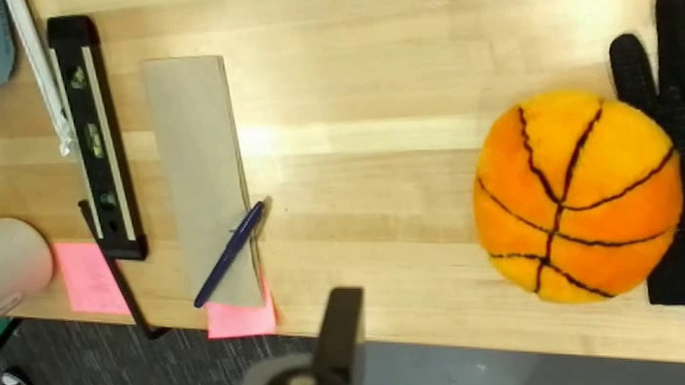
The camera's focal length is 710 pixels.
Query: Compare the depth of the blue pen located at [247, 225] and the orange ball located at [578, 196]. Which is farther?
Result: The blue pen.
Query: Would you mind estimating how wide the orange ball located at [578, 196] is? No need to be exact.
Result: 125 mm.
